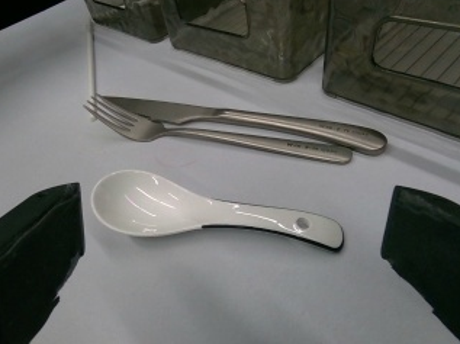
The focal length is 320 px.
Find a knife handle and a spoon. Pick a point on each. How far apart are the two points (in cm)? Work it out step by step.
Knife handle: pixel (362, 138), depth ≈ 18.8 cm
Spoon: pixel (142, 206), depth ≈ 18.5 cm
Gap across the image ≈ 13.7 cm
Depth gap = 18.8 - 18.5 = 0.3 cm
Straight-line distance = √(gap across the image² + depth gap²) = √(13.7² + 0.3²) = 13.7 cm
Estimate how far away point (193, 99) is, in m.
0.26
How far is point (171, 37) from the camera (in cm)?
31.8
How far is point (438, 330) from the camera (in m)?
0.12
